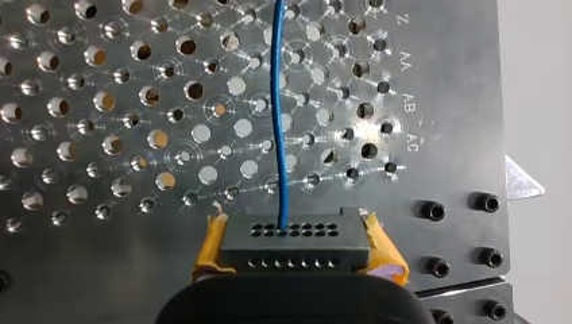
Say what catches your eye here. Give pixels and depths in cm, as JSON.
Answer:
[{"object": "black connector", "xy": [293, 242], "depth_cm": 11.1}]

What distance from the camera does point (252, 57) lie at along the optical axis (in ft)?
0.621

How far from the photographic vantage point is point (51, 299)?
19.3cm

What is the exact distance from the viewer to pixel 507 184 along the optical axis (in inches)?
9.03

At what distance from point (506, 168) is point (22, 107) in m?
0.236

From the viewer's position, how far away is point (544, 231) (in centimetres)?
24.4

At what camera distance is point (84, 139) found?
186mm

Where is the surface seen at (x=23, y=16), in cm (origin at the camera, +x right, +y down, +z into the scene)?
(-11.5, -6.8, 17.6)

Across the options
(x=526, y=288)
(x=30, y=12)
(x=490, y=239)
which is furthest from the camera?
(x=526, y=288)

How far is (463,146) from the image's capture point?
20.8 cm

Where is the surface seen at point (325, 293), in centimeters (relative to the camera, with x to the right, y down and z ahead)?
(0.7, 2.3, 7.8)

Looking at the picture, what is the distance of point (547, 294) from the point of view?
25.5 centimetres

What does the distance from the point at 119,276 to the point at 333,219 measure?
124 millimetres

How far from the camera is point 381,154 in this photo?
0.203 meters

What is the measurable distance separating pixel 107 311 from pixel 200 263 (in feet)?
0.386

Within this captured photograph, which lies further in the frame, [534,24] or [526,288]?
[526,288]

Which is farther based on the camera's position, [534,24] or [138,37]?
[534,24]

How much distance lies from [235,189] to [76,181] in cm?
7.3
